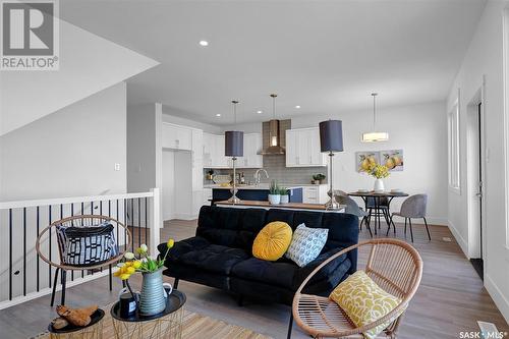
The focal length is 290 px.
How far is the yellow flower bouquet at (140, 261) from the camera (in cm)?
166.4
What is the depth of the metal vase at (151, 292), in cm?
163.5
